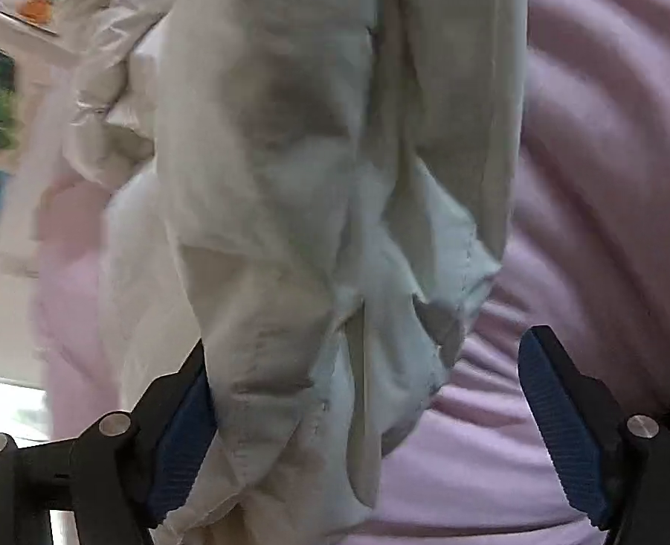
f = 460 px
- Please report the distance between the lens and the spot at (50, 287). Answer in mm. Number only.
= 441
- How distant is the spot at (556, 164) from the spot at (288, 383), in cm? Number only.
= 11.8
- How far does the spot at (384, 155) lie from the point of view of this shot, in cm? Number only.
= 8.2
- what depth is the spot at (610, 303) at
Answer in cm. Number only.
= 13.7
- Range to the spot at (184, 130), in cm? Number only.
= 7.6
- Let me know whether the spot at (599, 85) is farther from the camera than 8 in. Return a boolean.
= false
